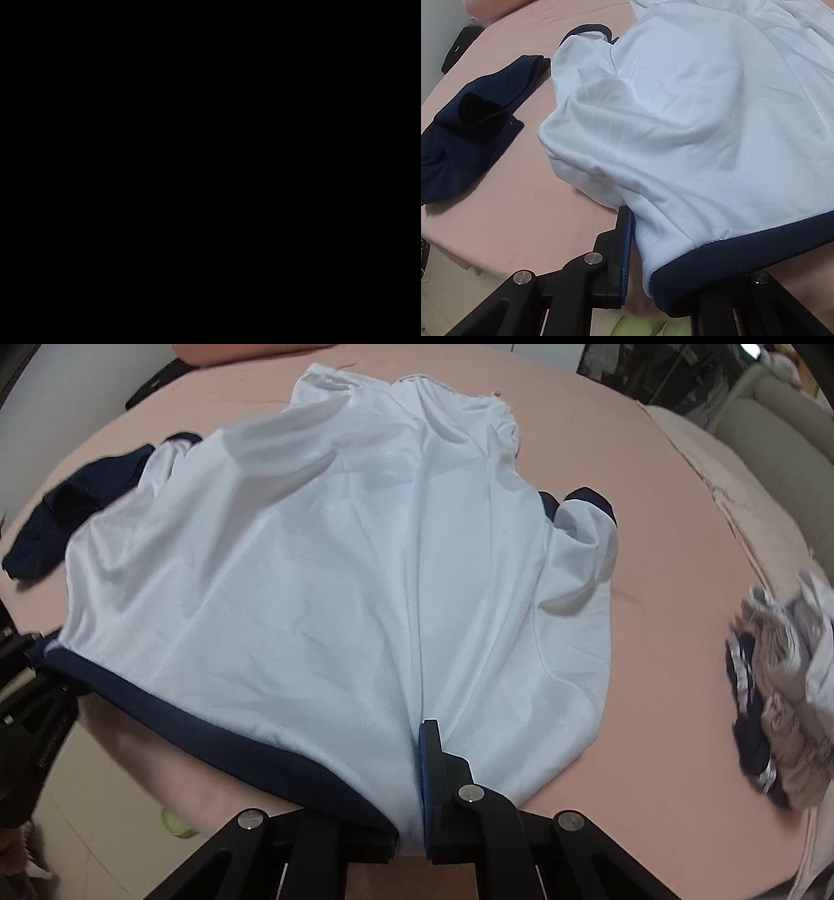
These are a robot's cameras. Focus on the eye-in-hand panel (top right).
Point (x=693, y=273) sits 2.8 in from the camera.
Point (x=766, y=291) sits 2.4 in from the camera.
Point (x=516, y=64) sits 10.2 in from the camera.
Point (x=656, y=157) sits 4.9 in from the camera.
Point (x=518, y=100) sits 10.7 in from the camera.
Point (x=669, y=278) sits 2.9 in from the camera.
